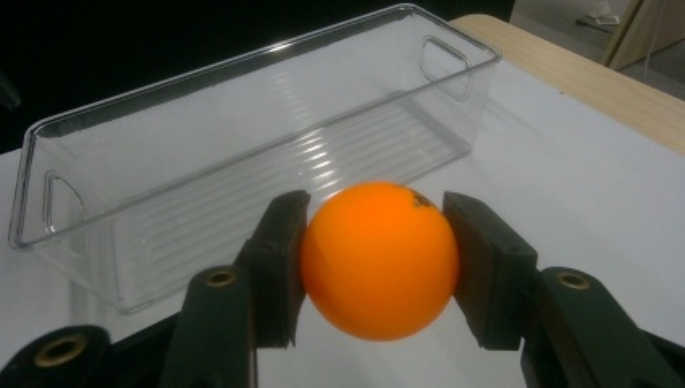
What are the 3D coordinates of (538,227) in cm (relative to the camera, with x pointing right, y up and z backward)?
(11.8, -2.0, -21.0)

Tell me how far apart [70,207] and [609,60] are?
1.873 meters

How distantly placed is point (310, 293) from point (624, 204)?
22.6 cm

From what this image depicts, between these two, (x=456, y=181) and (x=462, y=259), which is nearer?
(x=462, y=259)

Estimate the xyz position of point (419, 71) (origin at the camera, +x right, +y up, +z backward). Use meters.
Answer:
(0.063, 0.099, -0.286)

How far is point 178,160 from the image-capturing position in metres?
0.256

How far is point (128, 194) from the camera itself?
0.826ft

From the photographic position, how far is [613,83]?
13.06 inches

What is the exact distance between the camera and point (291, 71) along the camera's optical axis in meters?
0.254

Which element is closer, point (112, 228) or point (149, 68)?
point (112, 228)

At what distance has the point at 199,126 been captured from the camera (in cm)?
24.6

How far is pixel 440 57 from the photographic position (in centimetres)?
25.7

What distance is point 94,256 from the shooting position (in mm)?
183

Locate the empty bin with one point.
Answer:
(243,146)

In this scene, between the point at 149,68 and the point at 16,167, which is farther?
the point at 149,68

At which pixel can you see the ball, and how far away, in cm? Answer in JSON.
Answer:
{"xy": [380, 259], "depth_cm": 7.6}

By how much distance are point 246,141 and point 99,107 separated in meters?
0.097

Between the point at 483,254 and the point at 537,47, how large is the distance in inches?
15.77

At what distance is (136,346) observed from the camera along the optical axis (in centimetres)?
6.1
